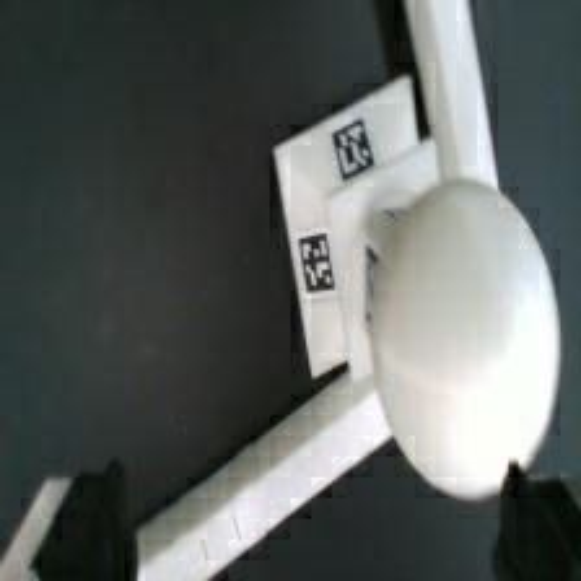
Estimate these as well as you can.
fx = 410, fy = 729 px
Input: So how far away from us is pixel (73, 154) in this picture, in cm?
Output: 23.2 cm, roughly.
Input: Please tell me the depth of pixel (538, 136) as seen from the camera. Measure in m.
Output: Maybe 0.275 m.
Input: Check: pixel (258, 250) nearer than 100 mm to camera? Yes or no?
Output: No
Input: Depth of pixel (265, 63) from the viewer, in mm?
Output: It's 243 mm away.
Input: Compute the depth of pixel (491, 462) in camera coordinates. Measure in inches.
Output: 4.9 in or so.
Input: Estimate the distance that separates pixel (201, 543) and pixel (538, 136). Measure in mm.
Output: That's roughly 264 mm.
